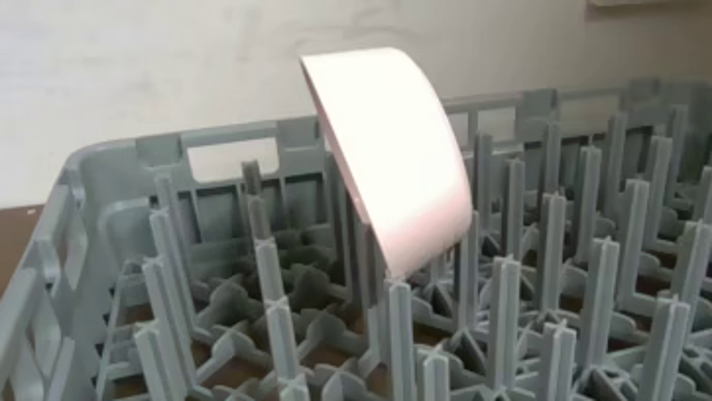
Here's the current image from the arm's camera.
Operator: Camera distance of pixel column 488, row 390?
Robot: Somewhere near 33 cm.
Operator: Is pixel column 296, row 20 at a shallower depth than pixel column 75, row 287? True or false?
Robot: False.
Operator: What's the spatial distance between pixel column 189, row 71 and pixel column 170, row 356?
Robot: Best guess: 33 cm.
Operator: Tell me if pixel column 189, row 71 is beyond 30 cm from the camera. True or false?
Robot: True.
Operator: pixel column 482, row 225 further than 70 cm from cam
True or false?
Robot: False.
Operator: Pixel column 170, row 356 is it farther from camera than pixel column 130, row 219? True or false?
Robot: False.
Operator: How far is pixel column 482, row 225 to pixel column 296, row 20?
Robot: About 26 cm, straight-line.
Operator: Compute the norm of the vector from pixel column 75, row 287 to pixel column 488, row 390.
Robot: Somewhere around 23 cm.
